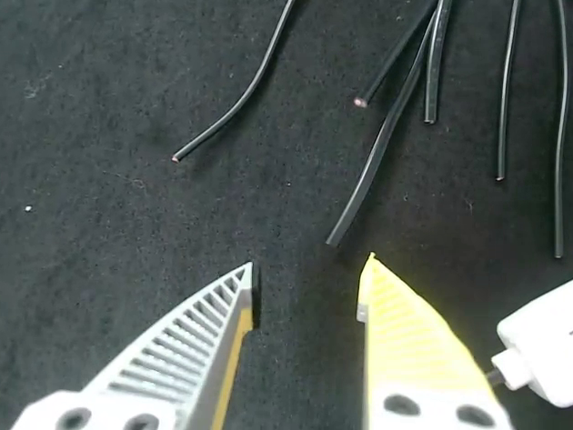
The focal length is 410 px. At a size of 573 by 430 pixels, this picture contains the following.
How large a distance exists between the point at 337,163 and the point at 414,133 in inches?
1.26

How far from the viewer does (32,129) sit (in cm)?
17.7

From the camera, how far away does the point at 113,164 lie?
0.17m

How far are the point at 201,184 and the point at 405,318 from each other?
99 mm

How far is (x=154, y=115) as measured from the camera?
0.17 meters

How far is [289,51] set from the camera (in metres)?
0.17

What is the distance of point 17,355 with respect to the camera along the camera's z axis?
0.549ft

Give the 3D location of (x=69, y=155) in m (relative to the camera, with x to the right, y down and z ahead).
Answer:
(-0.093, -0.026, 0.174)

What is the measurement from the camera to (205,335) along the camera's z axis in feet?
0.32

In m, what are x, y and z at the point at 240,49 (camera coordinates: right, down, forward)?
(-0.019, -0.070, 0.173)

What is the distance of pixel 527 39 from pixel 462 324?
0.11 meters

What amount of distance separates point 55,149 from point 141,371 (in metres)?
0.13

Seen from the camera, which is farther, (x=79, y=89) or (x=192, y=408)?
(x=79, y=89)

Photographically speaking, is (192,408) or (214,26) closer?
(192,408)

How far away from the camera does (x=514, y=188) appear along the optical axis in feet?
0.52

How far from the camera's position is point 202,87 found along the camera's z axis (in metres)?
0.17

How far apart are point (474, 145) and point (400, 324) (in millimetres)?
92

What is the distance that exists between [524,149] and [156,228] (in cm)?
14.7

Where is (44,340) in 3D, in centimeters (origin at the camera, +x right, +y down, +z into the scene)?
(-9.9, 5.1, 16.7)

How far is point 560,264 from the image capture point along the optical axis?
155mm

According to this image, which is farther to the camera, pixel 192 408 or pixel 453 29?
pixel 453 29
